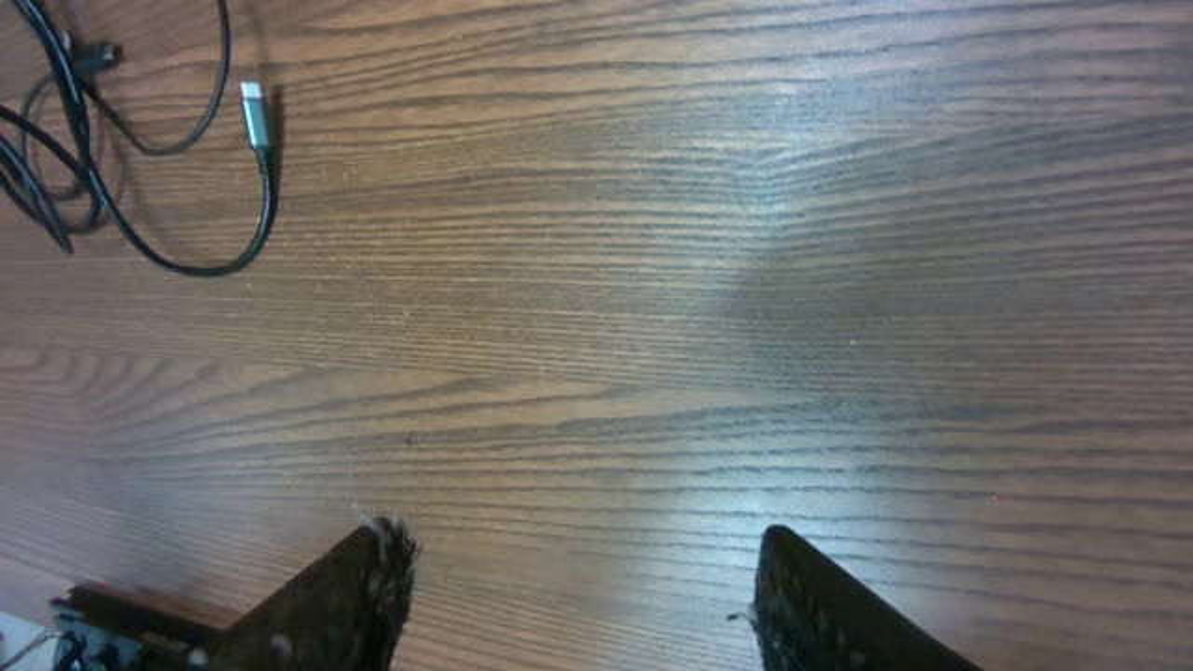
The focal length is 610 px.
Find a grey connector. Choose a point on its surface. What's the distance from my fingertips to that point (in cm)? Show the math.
Where the fingertips would meet: pixel (589, 554), depth ≈ 9.5 cm
Grey connector: pixel (254, 109), depth ≈ 28.4 cm
Forward = object depth − fingertip depth = 28.4 − 9.5 = 18.9 cm
Right of the fingertips ≈ -15.9 cm
Down from the fingertips ≈ -14.1 cm
Straight-line distance = √(forward² + right² + down²) = √(18.9² + (-15.9)² + (-14.1)²) = 28.4 cm
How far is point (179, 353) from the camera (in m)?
0.36
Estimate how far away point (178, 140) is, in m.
0.32
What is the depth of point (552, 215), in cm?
24.7
